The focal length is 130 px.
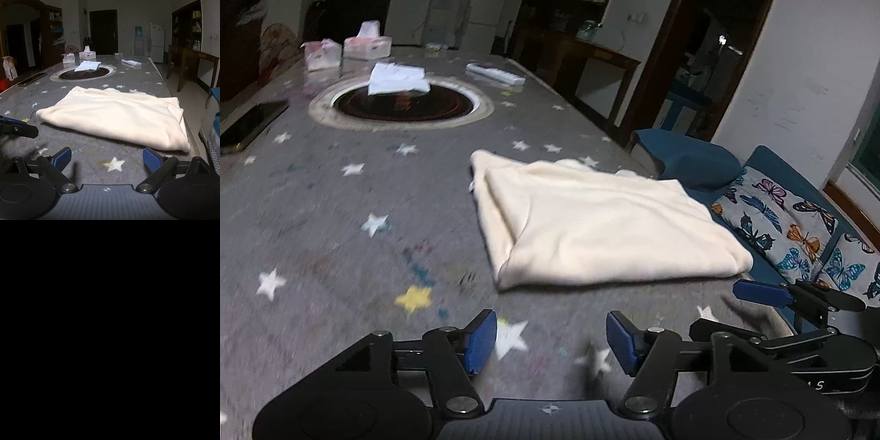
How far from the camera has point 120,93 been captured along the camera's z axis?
298 mm

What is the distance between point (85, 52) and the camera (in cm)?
87.9

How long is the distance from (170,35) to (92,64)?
181.52 inches

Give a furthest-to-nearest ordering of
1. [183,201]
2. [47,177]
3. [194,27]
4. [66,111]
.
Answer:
[194,27] → [66,111] → [47,177] → [183,201]

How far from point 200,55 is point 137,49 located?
3070mm

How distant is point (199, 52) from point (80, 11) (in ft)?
12.526

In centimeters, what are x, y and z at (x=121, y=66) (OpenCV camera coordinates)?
(5.8, -22.4, 65.0)

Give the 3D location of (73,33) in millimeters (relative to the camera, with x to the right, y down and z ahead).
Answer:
(-1161, -2539, 3659)

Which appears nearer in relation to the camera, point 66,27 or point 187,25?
point 187,25

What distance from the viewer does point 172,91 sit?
82.20 inches

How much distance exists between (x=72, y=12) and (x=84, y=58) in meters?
3.848

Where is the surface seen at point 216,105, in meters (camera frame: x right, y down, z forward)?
(0.850, -0.053, 0.782)

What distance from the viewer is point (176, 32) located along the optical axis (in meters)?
3.469

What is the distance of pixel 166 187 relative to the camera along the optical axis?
5.0cm

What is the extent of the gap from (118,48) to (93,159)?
4969mm

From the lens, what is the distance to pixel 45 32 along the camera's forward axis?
2983 millimetres

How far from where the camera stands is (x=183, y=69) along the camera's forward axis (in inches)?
72.47

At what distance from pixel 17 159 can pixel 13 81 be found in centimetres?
244.2

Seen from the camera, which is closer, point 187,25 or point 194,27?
point 194,27

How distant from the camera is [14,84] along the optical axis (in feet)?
5.873

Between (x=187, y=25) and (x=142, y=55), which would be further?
(x=142, y=55)

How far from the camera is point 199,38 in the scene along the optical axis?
2.166 metres

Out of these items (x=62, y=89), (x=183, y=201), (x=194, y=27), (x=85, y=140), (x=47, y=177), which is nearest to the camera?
(x=183, y=201)
